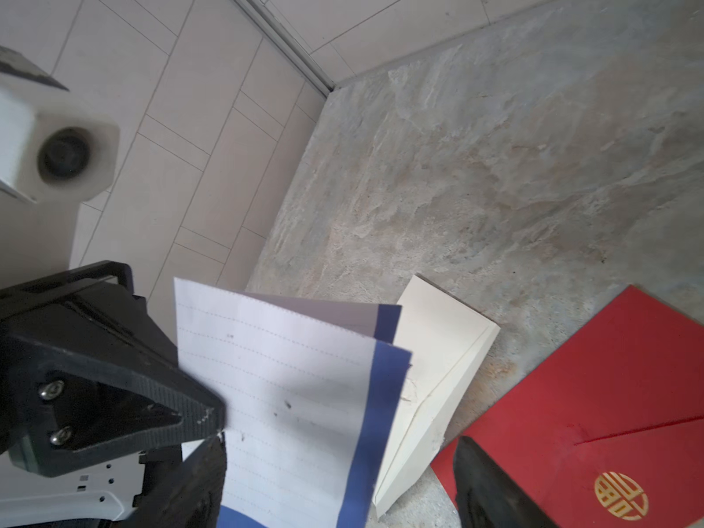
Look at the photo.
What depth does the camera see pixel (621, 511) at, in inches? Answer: 7.8 inches
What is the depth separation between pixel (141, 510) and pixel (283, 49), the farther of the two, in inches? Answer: 24.9 inches
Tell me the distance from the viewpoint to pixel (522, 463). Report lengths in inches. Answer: 9.5 inches
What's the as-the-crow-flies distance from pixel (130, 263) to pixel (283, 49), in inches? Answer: 21.8 inches
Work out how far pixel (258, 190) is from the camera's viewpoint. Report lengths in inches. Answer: 28.8 inches
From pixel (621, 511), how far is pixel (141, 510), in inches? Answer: 11.2 inches
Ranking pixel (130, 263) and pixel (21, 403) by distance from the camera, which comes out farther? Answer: pixel (130, 263)
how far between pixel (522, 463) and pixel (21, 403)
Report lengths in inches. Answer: 12.4 inches
